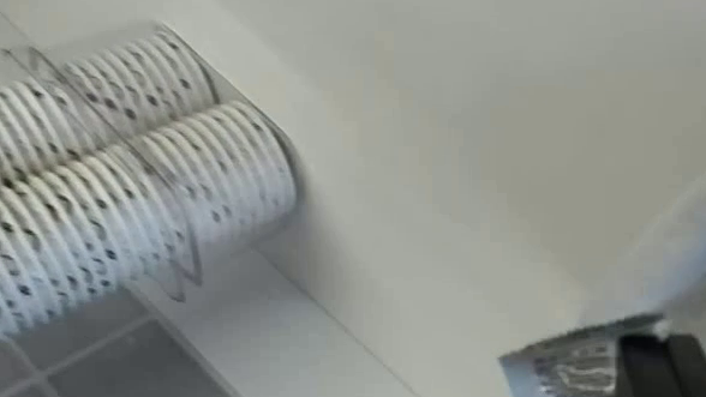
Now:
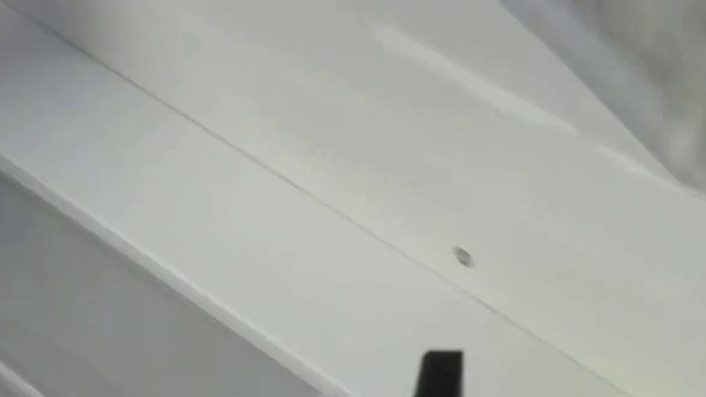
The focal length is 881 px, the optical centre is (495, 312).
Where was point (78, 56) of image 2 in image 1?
[308, 303]
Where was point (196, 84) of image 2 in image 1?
[403, 352]
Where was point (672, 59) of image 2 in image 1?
out of view
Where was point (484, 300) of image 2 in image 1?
out of view
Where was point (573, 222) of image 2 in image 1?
out of view
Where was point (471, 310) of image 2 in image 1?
out of view
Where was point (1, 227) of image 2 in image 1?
out of view
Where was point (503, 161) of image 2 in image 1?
out of view
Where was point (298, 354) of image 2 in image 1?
out of view
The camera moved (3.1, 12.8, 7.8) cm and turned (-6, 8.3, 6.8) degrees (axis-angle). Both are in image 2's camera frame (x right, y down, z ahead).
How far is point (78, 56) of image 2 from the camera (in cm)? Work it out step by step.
In image 1: (308, 303)
Lens distortion: small
Corrected for the turn = (308, 303) rotated by (6, -8.3, -6.8) degrees = (163, 239)
Parallax in y = 239 - 56 = 183 px
Pixels from centre = 239 - 312 = -73 px
Depth = (focal length × move down - pixels from centre × move ahead) / parallax = (881 × 12.8 - (-73) × 7.8) / 183 = (11276.8 - (-569.4)) / 183 = 11846.2 / 183 = 64.7 cm
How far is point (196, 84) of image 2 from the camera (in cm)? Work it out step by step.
In image 1: (403, 352)
Lens distortion: small
Corrected for the turn = (403, 352) rotated by (6, -8.3, -6.8) degrees = (271, 278)
Parallax in y = 278 - 84 = 194 px
Pixels from centre = 278 - 312 = -34 px
Depth = (focal length × move down - pixels from centre × move ahead) / parallax = (881 × 12.8 - (-34) × 7.8) / 194 = (11276.8 - (-265.2)) / 194 = 11542 / 194 = 59.5 cm
